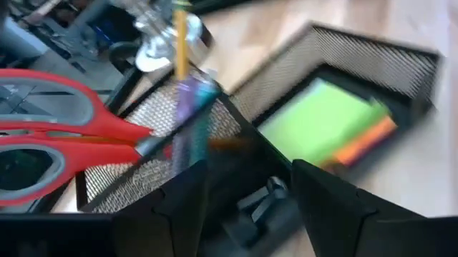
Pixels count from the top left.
Horizontal alignment with the pencil at <179, 38> requires moving which way, left or right? Reply in plain English. I'd say left.
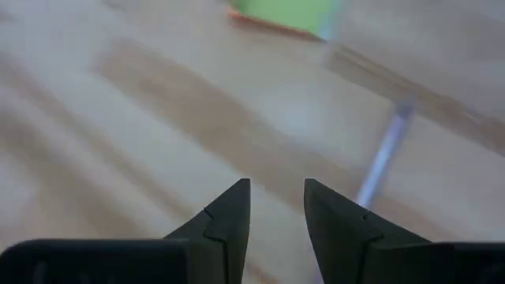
Horizontal alignment with the pen at <382, 154> requires moving which way, left or right? Reply in plain English. I'd say right.
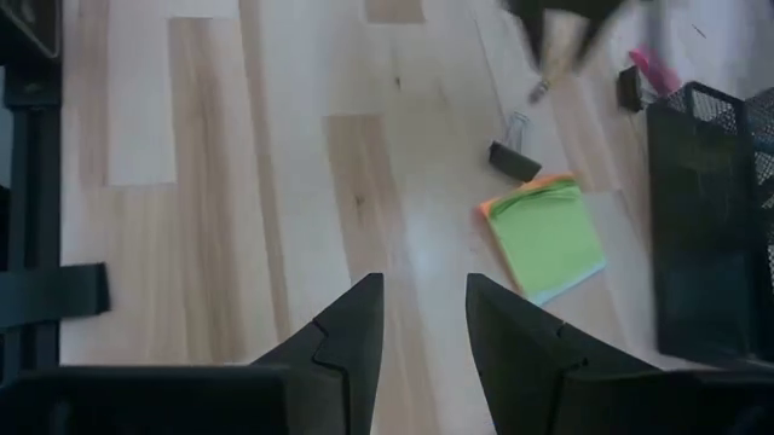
Horizontal alignment with the black binder clip at <514, 150> requires moving which way, left or right? Reply in plain English. I'd say right.
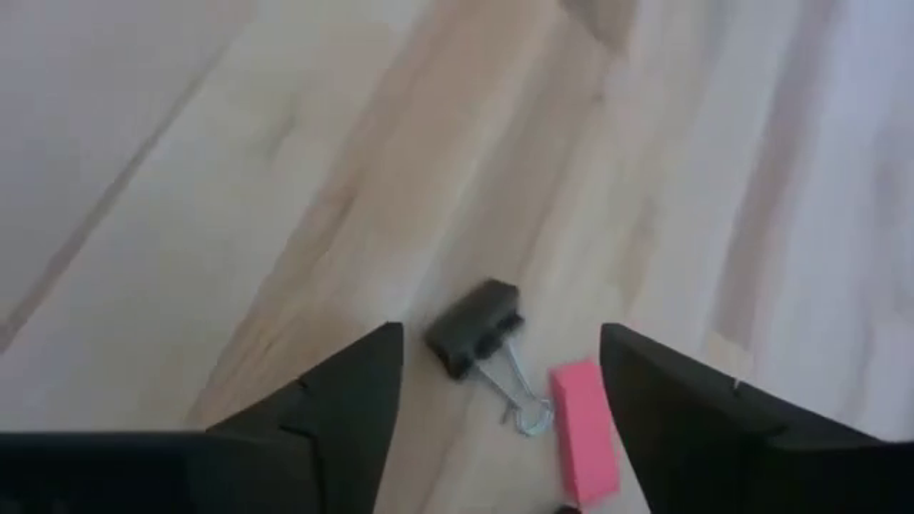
Horizontal alignment with the pink eraser at <584, 411> requires moving which way, left or right? Reply in plain English. I'd say right.
